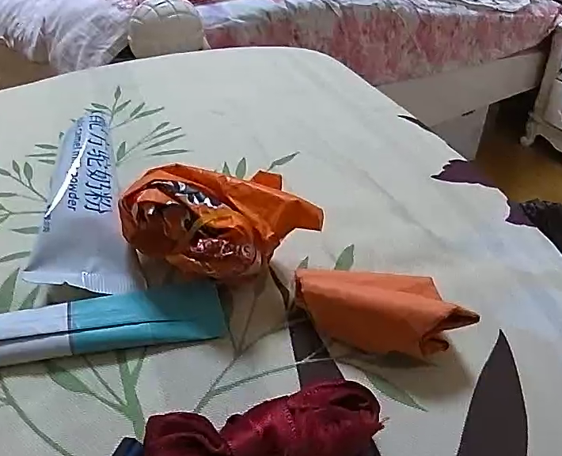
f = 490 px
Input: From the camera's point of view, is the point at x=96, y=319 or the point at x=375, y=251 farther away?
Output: the point at x=375, y=251
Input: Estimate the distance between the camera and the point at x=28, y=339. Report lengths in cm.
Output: roughly 13.4 centimeters
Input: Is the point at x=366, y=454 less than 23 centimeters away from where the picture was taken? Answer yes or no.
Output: yes
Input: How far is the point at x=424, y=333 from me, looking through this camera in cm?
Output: roughly 13.9 centimeters
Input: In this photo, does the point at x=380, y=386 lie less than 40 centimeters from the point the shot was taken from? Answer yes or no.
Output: yes
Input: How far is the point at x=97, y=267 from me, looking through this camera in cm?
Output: roughly 16.1 centimeters
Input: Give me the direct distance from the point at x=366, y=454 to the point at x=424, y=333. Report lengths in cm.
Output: roughly 5.0 centimeters
